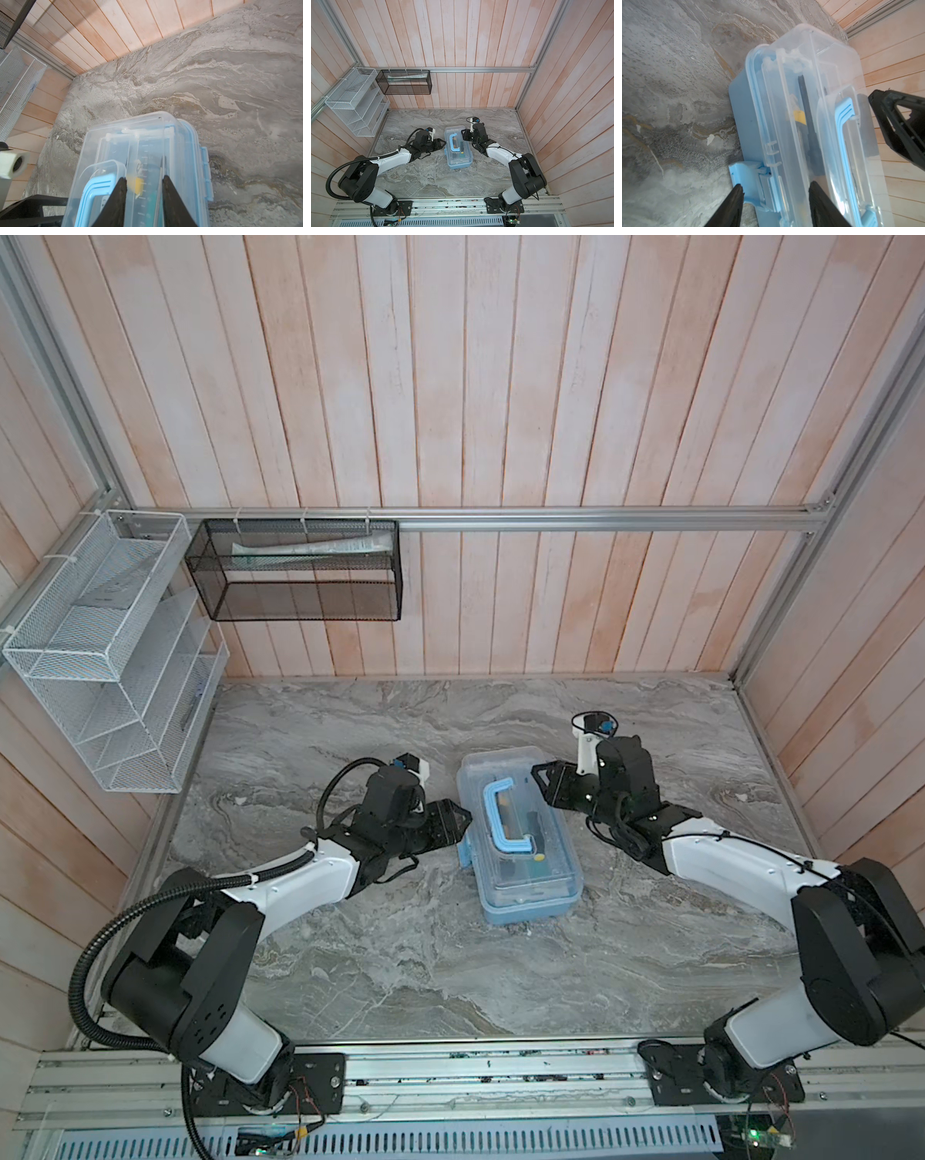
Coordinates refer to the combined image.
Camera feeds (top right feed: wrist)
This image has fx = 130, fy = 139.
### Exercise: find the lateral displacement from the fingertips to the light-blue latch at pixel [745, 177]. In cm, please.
3.4 cm left.

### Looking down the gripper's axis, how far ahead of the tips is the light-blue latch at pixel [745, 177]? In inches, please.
1.7 in.

